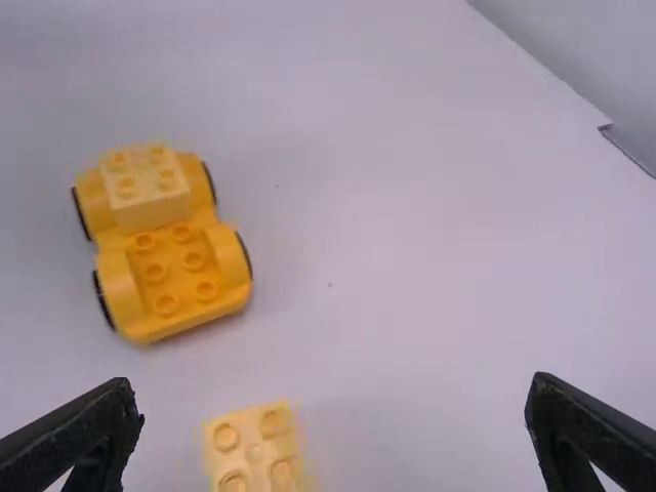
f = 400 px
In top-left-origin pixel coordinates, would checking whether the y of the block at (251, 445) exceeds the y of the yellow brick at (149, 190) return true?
yes
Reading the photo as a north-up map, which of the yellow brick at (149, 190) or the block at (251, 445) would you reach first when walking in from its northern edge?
the yellow brick
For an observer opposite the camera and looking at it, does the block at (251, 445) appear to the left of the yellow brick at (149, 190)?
yes
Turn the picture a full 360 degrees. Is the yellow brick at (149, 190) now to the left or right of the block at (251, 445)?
left
